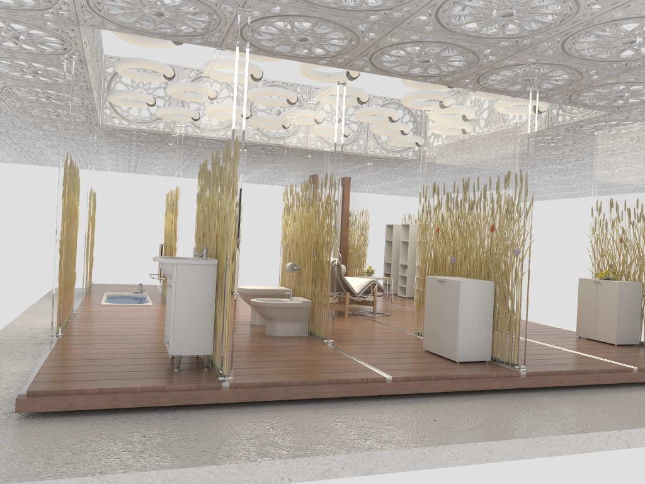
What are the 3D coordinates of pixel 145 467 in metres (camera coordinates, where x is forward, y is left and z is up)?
(2.79, 0.88, -1.12)

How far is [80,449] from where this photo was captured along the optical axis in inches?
117

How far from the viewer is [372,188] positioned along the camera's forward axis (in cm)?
1735

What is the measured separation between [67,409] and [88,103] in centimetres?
556

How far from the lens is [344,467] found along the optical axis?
3092mm

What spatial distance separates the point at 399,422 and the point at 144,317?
4057mm

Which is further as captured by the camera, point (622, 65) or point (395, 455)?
point (622, 65)

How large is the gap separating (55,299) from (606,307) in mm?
5921

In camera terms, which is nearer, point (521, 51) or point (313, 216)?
point (521, 51)

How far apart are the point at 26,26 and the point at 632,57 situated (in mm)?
5405

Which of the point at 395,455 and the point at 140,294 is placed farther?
the point at 140,294

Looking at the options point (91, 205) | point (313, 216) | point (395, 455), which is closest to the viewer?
point (395, 455)

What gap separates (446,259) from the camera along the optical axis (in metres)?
5.79

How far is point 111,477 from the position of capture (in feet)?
8.81

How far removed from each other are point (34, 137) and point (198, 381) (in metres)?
9.00

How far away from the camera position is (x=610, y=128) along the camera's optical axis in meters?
6.99

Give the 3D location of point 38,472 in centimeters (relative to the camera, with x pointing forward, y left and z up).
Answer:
(266, 135, -110)

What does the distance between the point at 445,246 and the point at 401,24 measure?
7.60ft

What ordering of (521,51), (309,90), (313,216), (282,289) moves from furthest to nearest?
1. (309,90)
2. (282,289)
3. (313,216)
4. (521,51)

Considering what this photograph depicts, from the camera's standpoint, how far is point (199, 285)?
4.13m

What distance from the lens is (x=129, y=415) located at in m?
3.57

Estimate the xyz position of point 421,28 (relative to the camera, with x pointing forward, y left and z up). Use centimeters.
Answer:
(457, -81, 175)

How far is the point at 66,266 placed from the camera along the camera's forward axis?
5.34 metres
